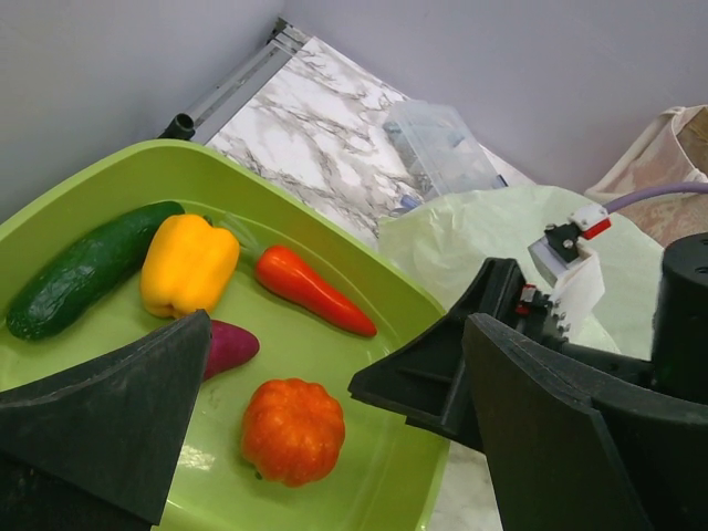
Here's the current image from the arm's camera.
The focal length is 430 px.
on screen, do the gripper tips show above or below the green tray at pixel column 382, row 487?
above
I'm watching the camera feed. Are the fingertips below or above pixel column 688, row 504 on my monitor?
above
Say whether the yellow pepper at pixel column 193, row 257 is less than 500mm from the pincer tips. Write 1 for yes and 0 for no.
1
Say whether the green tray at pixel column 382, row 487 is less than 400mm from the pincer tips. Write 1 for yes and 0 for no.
1
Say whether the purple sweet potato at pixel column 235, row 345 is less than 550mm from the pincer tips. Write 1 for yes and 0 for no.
1
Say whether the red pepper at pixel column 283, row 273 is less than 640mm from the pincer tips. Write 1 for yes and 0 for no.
1
